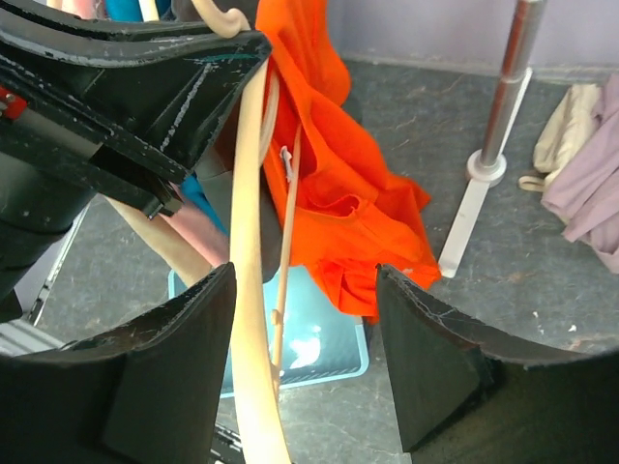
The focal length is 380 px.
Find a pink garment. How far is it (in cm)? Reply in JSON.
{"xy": [191, 224], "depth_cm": 36.3}
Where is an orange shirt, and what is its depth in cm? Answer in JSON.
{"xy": [368, 227], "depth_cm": 42.9}
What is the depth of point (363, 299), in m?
0.51
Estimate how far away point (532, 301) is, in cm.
53.7
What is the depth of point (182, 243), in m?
0.38
